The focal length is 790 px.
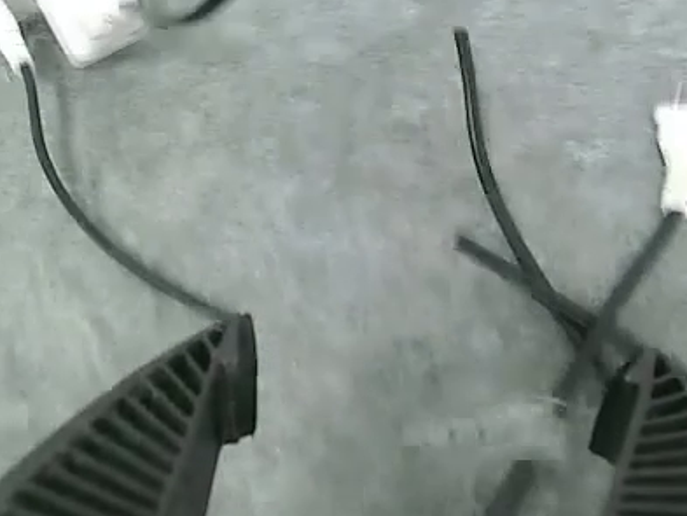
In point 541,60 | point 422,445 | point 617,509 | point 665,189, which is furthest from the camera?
point 541,60

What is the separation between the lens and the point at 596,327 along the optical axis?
0.758 ft

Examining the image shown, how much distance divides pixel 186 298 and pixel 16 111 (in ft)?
0.341

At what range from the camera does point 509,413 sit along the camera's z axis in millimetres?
220

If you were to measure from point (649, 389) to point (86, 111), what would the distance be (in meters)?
0.225

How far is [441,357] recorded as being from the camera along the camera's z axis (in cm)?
22.9

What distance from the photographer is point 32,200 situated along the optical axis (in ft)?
0.848

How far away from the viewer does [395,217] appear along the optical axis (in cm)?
25.3

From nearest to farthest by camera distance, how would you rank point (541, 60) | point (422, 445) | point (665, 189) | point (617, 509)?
1. point (617, 509)
2. point (422, 445)
3. point (665, 189)
4. point (541, 60)

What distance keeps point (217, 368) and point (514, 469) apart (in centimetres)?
12.3

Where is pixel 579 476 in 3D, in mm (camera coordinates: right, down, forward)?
(61, 56, 212)

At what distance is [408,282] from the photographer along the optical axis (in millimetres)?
241

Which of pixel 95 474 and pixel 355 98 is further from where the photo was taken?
pixel 355 98

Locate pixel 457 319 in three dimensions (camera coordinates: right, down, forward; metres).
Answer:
(0.033, 0.018, 0.234)

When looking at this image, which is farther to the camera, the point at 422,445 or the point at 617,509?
the point at 422,445

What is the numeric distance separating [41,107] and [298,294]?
12.2 cm

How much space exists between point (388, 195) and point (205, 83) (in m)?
0.083

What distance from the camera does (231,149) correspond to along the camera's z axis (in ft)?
0.880

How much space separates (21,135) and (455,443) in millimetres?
179

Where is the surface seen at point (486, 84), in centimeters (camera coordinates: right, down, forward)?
(5.1, -6.2, 28.0)

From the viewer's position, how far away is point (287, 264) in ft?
0.803

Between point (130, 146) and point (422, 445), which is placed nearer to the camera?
point (422, 445)

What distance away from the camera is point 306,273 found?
9.57 inches
